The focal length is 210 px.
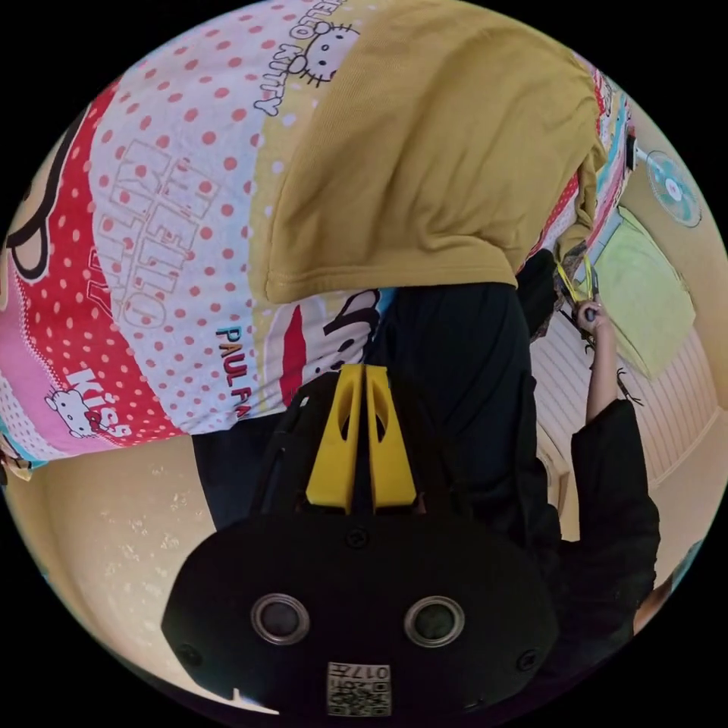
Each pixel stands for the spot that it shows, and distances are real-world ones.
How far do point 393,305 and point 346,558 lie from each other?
23.3 centimetres

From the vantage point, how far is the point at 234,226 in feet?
0.291

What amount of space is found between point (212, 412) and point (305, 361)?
110 millimetres

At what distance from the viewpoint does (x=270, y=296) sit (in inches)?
4.71

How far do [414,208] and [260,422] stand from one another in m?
0.277

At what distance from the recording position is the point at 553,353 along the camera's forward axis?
1527 millimetres

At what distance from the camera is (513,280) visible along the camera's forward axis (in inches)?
7.77

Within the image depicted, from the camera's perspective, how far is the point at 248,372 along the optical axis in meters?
0.175

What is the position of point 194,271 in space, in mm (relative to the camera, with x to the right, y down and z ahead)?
(-101, -58, 93)

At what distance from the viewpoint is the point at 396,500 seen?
6.0cm

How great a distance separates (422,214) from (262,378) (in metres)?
0.197

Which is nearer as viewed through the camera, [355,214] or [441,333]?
[355,214]

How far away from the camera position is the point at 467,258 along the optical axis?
0.581 ft

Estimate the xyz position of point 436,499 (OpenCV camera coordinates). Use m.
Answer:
(0.023, 0.042, 0.060)

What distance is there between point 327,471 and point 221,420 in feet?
0.614

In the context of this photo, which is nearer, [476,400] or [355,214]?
[355,214]

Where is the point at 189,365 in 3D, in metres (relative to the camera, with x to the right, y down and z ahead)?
(-0.138, -0.004, 0.132)

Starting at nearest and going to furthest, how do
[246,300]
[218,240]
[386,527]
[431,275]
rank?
[386,527] → [218,240] → [246,300] → [431,275]

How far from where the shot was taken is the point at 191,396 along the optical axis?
5.94 inches

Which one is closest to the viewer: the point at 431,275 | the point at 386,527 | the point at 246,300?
the point at 386,527

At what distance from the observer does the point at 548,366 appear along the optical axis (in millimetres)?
1586

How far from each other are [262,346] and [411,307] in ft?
0.496

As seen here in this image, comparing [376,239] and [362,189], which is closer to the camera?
[362,189]
